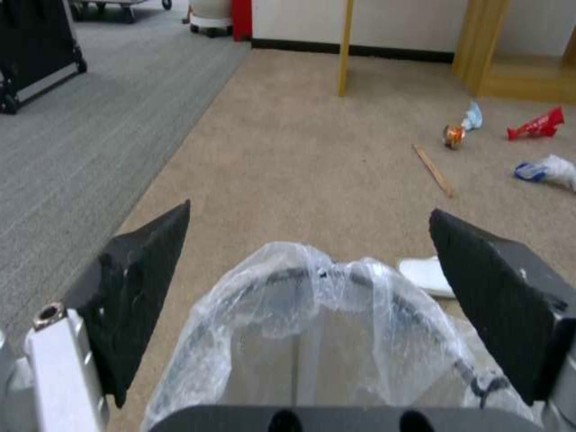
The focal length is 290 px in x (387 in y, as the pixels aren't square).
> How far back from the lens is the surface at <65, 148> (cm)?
97.4 cm.
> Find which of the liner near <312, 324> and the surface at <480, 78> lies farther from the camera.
The surface at <480, 78>.
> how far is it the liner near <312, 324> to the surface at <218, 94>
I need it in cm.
123.6 cm.
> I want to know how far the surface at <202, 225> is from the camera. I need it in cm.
72.2 cm.
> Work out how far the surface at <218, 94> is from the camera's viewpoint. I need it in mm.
1339 mm.
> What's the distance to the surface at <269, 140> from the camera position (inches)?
40.9 in.
